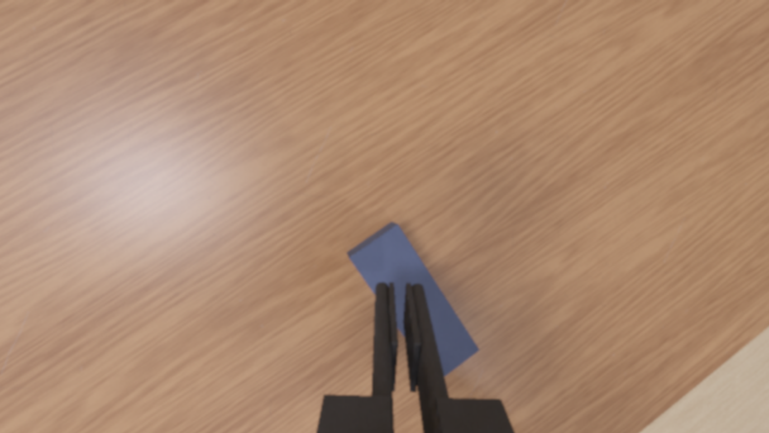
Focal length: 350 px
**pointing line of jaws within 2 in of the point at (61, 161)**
No.

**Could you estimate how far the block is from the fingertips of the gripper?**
Around 1.2 in.

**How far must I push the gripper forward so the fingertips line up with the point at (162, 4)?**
Around 2.1 in.

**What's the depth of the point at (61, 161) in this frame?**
Around 5.8 in.

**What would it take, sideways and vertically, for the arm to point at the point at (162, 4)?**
3.9 in to the left, then 4.5 in up.

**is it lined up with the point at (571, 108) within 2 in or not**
No.

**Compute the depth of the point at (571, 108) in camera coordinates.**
Around 7.6 in.

